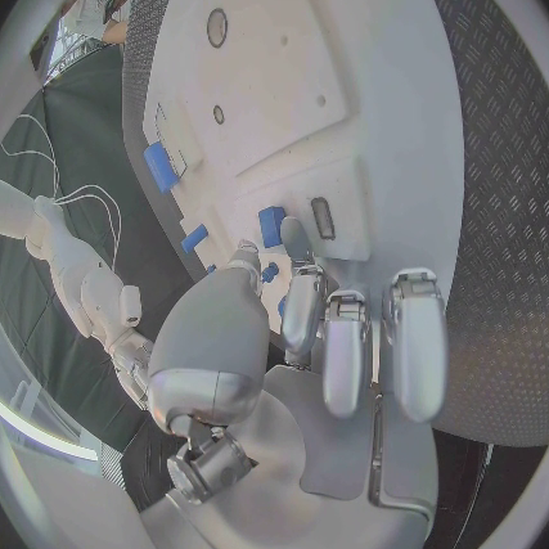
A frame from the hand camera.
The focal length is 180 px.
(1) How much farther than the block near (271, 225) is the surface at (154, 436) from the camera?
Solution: approximately 683 millimeters
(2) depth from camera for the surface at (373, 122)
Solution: approximately 59 millimeters
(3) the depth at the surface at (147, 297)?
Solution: approximately 858 millimeters
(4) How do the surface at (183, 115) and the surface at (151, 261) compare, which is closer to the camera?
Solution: the surface at (183, 115)
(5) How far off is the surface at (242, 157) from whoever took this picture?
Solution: approximately 118 millimeters
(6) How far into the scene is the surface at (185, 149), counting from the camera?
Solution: approximately 150 millimeters
